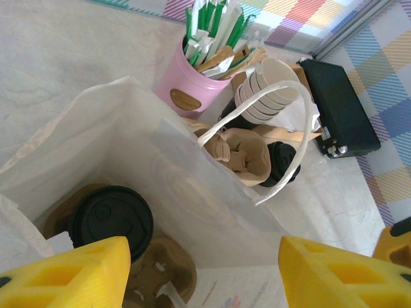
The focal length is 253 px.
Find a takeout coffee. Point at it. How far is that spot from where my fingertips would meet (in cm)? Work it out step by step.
Where the fingertips would meet: at (203, 250), depth ~ 9.3 cm
Takeout coffee: at (110, 221), depth ~ 25.8 cm
Ahead = object depth - fingertip depth = 25.8 - 9.3 = 16.5 cm
Right of the fingertips ~ -9.4 cm
Down from the fingertips ~ 3.3 cm
Distance = sqrt(ahead**2 + right**2 + down**2) = sqrt(16.5**2 + (-9.4)**2 + 3.3**2) = 19.3 cm
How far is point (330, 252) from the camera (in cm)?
7.5
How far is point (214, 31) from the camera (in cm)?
41.2
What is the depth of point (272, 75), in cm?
42.3
